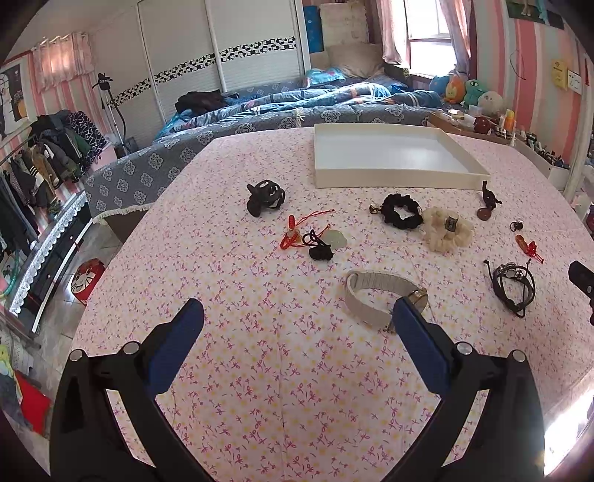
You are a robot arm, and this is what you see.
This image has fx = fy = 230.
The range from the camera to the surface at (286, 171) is 0.409 m.
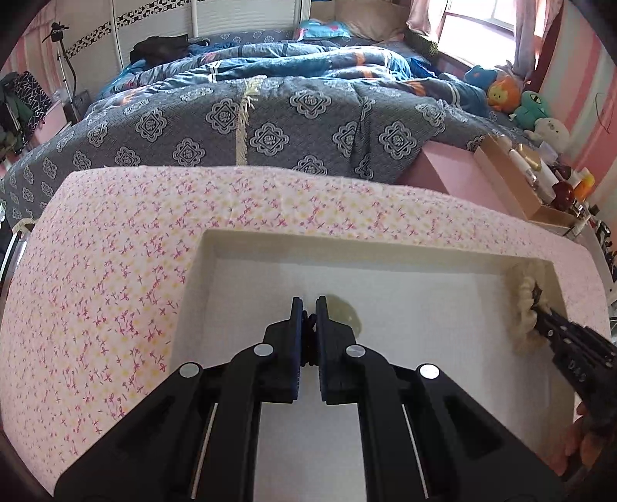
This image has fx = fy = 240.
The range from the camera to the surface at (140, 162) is 0.443 m.
